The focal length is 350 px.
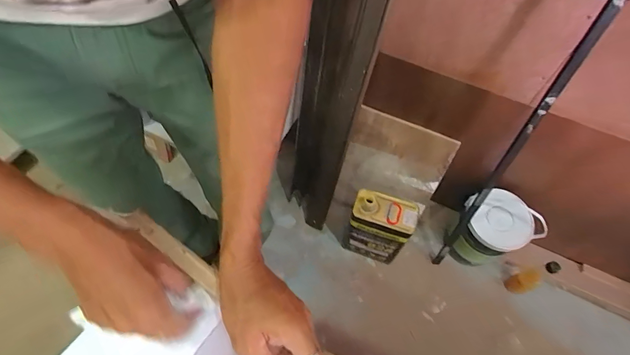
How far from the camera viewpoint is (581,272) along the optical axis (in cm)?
118.8

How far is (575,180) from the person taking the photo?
122.4cm

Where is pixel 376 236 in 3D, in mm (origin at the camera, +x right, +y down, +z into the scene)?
(175, 170, 1014)

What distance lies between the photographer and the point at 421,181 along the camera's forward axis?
3.700 feet

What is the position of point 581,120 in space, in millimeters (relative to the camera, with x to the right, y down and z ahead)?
(753, -161, 998)

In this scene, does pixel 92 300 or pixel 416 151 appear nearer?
pixel 92 300

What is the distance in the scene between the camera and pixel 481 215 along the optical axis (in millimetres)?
1016

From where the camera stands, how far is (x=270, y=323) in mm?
316

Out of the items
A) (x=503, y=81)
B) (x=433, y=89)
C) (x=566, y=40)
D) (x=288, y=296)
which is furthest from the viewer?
(x=433, y=89)

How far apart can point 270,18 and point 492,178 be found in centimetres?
87.6

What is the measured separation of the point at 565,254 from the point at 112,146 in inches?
60.48

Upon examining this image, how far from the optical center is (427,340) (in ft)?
3.395

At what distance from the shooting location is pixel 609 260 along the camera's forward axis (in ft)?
3.937

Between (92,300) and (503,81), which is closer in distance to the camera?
(92,300)

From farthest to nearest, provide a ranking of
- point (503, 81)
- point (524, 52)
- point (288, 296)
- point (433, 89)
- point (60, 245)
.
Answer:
point (433, 89)
point (503, 81)
point (524, 52)
point (288, 296)
point (60, 245)

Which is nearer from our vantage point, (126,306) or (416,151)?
(126,306)

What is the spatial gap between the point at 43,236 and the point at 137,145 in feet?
1.176

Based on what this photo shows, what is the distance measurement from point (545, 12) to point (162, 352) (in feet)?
2.704

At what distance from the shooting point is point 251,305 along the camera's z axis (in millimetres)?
319

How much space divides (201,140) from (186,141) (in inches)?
1.40

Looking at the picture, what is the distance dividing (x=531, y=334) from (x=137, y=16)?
49.74 inches

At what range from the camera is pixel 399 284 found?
118.2cm

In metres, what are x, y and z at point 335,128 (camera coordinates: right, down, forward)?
(0.055, -0.128, 0.925)
